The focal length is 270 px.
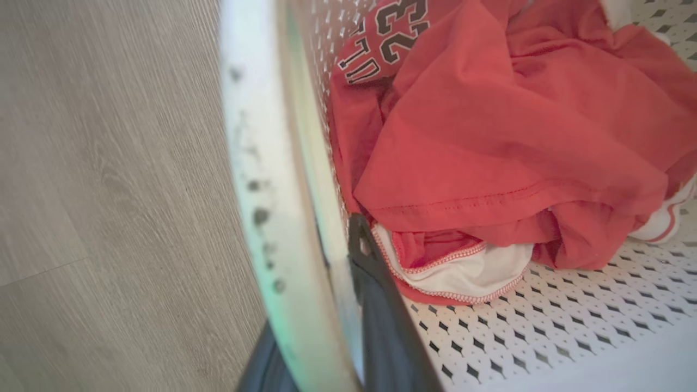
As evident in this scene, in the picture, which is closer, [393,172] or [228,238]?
[393,172]

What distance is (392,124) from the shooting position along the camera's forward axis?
132 mm

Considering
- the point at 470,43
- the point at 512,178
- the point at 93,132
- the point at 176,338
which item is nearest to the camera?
the point at 470,43

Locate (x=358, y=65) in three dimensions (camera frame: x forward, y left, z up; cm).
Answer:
(15.4, -0.7, 7.1)

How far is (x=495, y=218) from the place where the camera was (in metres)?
0.140

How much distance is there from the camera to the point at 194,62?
317 millimetres

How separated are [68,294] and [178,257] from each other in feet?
0.513

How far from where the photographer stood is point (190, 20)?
1.024ft

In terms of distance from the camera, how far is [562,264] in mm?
168

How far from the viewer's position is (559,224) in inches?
6.00

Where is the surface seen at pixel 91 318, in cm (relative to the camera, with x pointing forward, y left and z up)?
(34.6, 34.8, -17.9)

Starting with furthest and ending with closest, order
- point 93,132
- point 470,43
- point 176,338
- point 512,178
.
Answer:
point 176,338 → point 93,132 → point 512,178 → point 470,43

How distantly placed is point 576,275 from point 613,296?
0.022 m

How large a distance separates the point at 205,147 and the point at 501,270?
337mm

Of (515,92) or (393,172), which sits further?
(393,172)

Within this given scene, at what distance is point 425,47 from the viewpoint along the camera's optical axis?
0.128 meters

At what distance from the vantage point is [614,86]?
14.5 cm

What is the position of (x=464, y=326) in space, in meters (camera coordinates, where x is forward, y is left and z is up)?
(0.148, -0.067, -0.079)

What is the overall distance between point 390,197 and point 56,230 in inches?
17.00

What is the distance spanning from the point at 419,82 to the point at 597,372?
0.517ft

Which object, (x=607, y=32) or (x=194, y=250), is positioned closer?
(x=607, y=32)

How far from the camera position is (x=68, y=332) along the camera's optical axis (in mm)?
345

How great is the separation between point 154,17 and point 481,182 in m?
0.394
